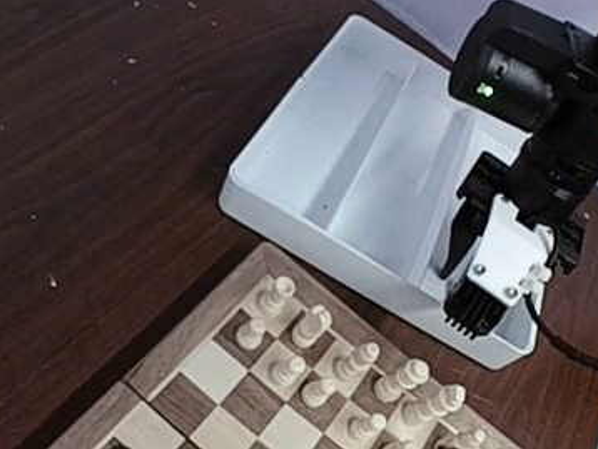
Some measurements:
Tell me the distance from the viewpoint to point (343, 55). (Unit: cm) 56.8 cm
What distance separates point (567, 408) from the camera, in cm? 43.5 cm
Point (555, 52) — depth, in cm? 29.1 cm
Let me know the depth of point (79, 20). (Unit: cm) 48.1 cm
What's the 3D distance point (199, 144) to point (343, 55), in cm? 20.5 cm
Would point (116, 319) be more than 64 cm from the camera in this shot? no
